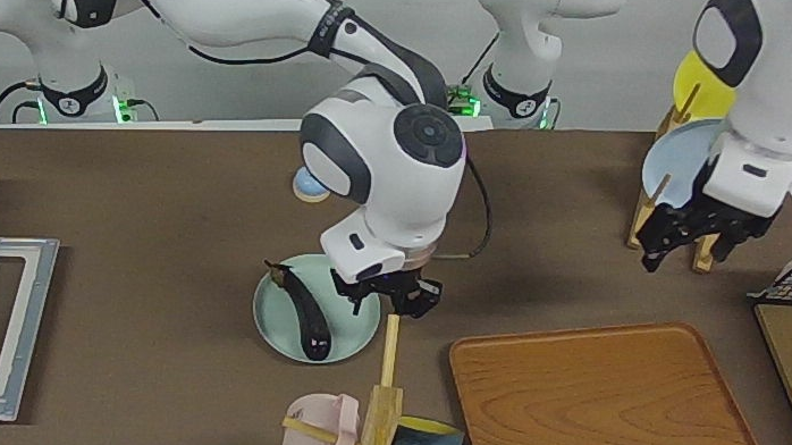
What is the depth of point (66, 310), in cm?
102.3
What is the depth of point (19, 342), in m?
0.956
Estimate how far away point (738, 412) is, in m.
0.940
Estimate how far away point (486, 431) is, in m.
0.915
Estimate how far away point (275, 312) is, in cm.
102.3
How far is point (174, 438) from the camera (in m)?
0.913
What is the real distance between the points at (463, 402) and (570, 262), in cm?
31.1
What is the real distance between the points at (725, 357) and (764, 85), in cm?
49.4
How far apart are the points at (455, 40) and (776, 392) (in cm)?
119.0
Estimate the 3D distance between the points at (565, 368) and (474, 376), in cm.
13.0
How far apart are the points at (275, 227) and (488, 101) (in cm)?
52.8
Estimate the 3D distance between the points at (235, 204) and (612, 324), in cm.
60.4
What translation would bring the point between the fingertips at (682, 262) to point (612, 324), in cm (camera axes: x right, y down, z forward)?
-0.8, 8.9, 16.9
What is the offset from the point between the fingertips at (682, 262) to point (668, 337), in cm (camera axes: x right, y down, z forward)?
6.9, 10.7, 15.9
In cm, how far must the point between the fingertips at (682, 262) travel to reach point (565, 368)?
21.3
